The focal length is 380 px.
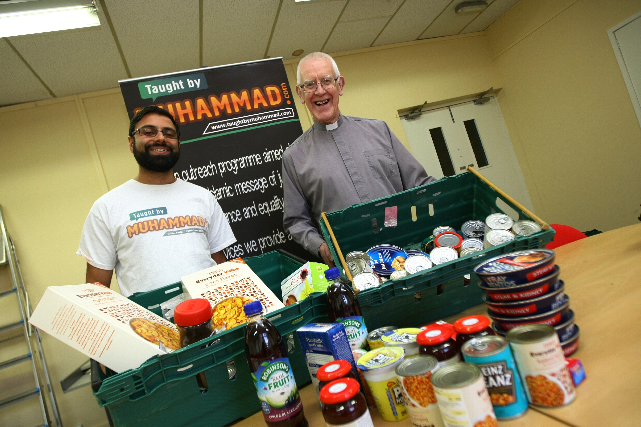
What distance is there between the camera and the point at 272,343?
82 centimetres

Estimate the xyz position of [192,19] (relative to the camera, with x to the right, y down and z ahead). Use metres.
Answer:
(-1.05, -1.60, 3.09)

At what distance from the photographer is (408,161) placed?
2127 mm

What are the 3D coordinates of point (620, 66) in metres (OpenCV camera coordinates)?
(3.11, -1.52, 3.90)

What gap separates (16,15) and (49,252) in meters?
2.00

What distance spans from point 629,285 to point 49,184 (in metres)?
4.28

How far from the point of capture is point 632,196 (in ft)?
13.4

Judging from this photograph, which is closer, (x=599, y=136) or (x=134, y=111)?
(x=134, y=111)

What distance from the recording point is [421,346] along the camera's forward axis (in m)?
0.80

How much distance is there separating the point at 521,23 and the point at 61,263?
5721 millimetres

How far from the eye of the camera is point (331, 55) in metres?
4.52

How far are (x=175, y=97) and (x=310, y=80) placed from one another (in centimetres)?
107

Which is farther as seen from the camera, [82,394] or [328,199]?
[82,394]

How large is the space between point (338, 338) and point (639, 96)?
4671 millimetres

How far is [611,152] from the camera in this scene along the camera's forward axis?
4.18 metres

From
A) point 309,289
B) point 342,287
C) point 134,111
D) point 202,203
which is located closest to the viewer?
point 342,287

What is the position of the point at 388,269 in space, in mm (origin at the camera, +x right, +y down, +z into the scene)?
(249, 204, 1370)

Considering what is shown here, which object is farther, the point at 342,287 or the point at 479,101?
the point at 479,101

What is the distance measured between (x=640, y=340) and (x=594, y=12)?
180 inches

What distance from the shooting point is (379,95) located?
15.4 feet

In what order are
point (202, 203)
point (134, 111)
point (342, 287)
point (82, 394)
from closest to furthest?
point (342, 287) < point (202, 203) < point (134, 111) < point (82, 394)

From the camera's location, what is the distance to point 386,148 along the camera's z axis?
2.14 meters

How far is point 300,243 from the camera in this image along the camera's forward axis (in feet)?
6.22
